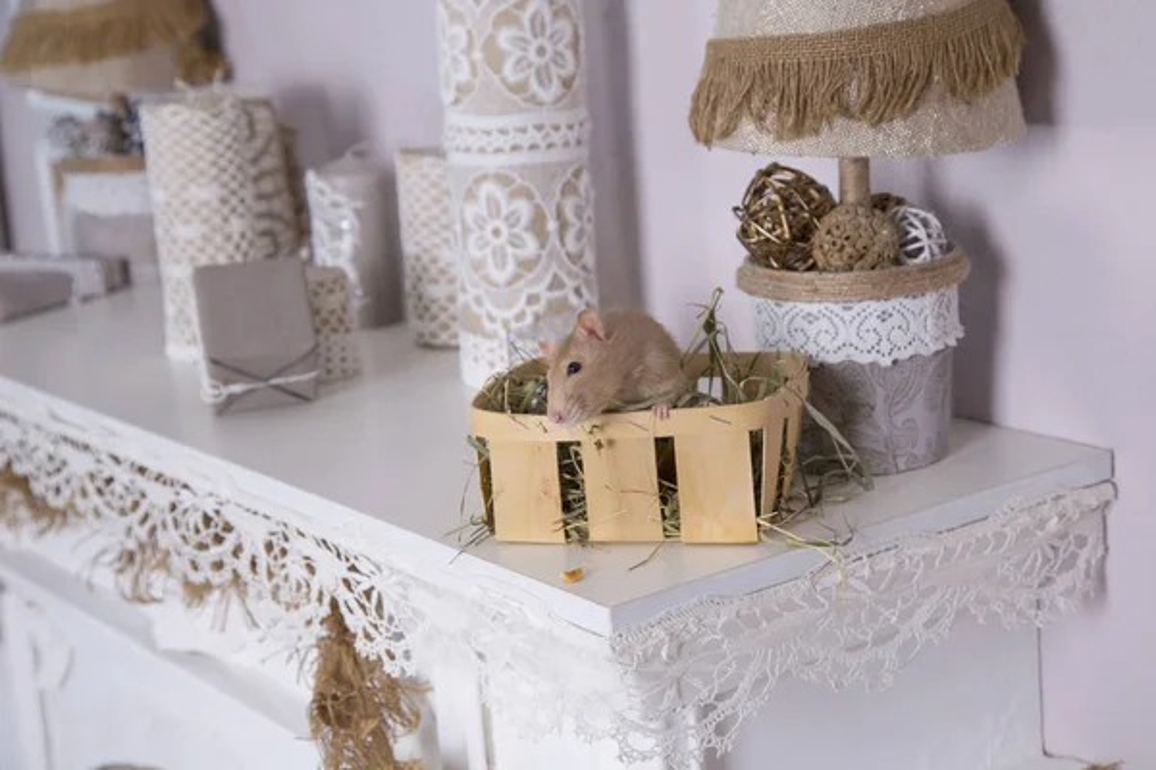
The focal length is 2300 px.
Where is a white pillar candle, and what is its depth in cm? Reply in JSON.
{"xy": [197, 199], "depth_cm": 181.3}
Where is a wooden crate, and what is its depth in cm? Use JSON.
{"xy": [638, 468], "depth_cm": 126.3}
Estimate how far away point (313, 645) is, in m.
1.478
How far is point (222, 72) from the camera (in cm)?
222.0
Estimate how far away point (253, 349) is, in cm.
159.8
